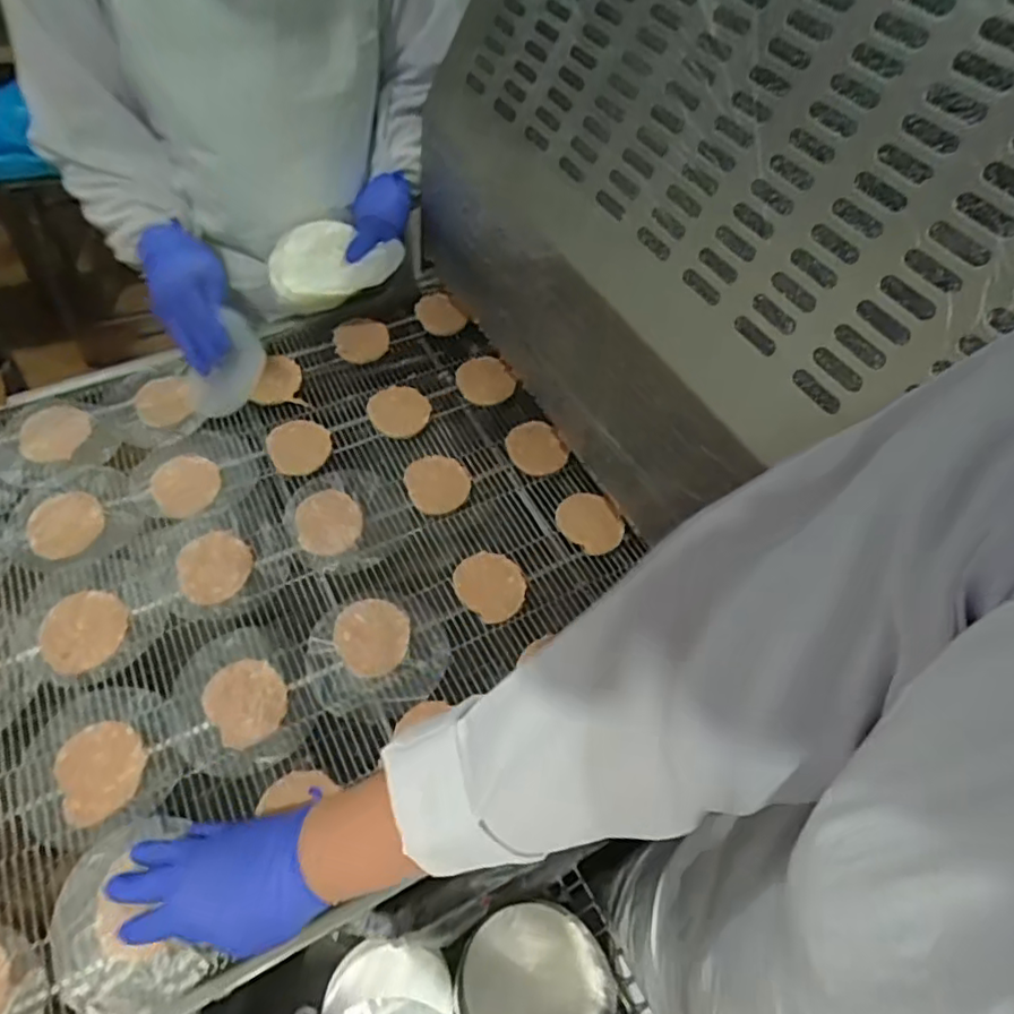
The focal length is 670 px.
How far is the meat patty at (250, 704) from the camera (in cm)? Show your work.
Endpoints: (242, 659), (242, 750)
Actual size ~ 7.6 cm
Size in the image = 750 - 659 = 91 px
Distance from the camera = focal length * actual size / size in the image = 670 * 7.6 / 91 = 56.0 cm
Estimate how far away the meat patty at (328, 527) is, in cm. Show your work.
Endpoints: (294, 521), (363, 521)
Actual size ~ 6.8 cm
Size in the image = 363 - 294 = 69 px
Distance from the camera = focal length * actual size / size in the image = 670 * 6.8 / 69 = 66.0 cm
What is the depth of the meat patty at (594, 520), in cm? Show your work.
Endpoints: (569, 496), (610, 552)
Actual size ~ 7.0 cm
Size in the image = sqrt((610 - 569)**2 + (552 - 496)**2) = 69 px
Distance from the camera = focal length * actual size / size in the image = 670 * 7.0 / 69 = 68.0 cm
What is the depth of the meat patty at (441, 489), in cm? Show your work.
Endpoints: (404, 485), (472, 485)
Actual size ~ 7.0 cm
Size in the image = 472 - 404 = 68 px
Distance from the camera = focal length * actual size / size in the image = 670 * 7.0 / 68 = 69.0 cm
